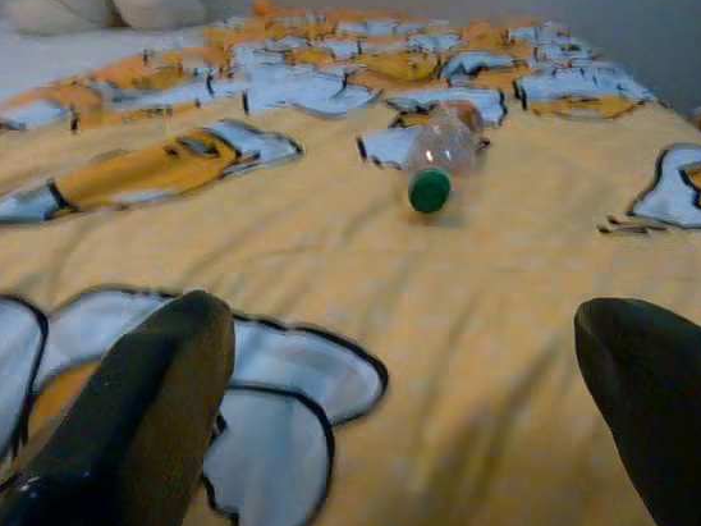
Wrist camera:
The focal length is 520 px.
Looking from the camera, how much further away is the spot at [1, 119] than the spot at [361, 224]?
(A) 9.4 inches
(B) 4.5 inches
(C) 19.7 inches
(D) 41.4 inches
A
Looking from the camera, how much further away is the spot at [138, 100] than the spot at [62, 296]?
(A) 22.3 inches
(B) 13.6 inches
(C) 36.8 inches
B
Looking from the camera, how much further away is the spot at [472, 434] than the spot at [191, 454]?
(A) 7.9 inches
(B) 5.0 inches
A
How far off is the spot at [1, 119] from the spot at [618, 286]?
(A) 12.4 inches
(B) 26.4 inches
B
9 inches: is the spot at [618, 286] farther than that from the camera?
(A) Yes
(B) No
A
